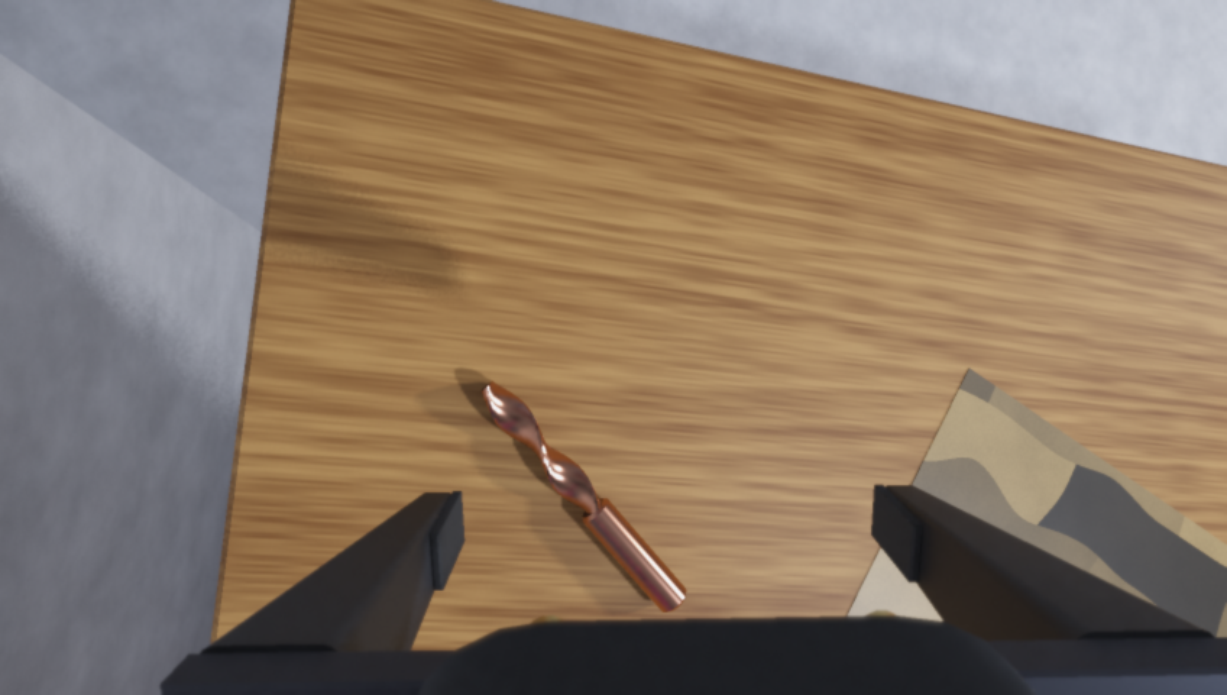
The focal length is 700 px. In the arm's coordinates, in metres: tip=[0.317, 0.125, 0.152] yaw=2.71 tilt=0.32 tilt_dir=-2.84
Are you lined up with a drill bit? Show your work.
Drill bit: pixel (586, 498)
Spot straight below the gripper: (580, 451)
Offset right in the picture ≈ 0.000 m
Offset up in the picture ≈ -0.013 m
Picture right, in the arm's axes = (cos(yaw), sin(yaw)) = (cos(2.71), sin(2.71)) = (-0.908, 0.418)
Picture up, in the arm's axes = (-sin(yaw), cos(yaw)) = (-0.418, -0.908)
Move = offset right × picture right + offset up × picture up = 0.000 × (-0.908, 0.418) + (-0.013) × (-0.418, -0.908) = (0.005, 0.012) m
Target = tip + move = (0.317, 0.125) + (0.005, 0.012) = (0.322, 0.137) m
Distance to move = √(0.005² + 0.012²) = 0.013 m
Lined up (within 0.02 m)? 0.013 < 0.02, so yes
